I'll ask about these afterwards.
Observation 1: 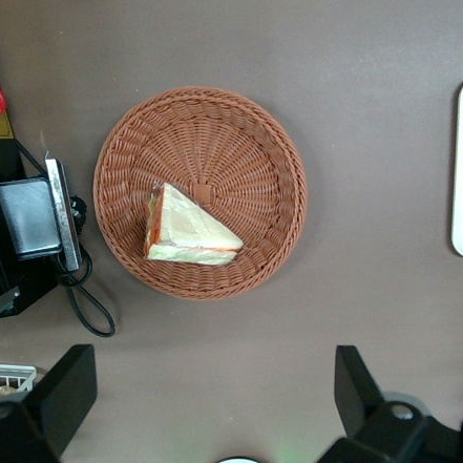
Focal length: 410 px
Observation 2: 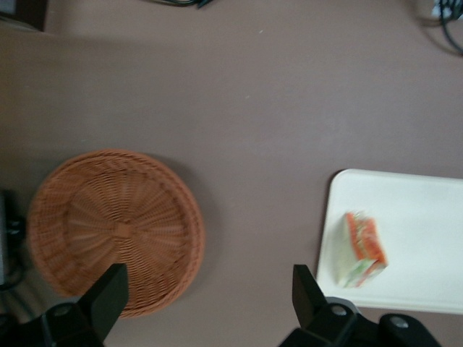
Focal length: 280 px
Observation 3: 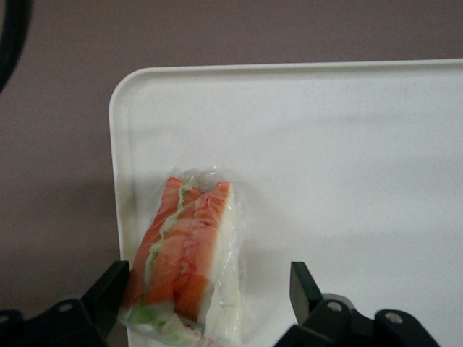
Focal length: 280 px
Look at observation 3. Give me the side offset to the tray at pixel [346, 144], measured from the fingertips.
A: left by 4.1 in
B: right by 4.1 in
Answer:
B
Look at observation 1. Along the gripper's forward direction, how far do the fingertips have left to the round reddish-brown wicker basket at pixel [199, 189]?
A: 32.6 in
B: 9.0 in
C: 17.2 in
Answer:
C
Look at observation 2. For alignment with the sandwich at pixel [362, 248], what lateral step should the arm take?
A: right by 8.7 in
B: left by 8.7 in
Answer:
A
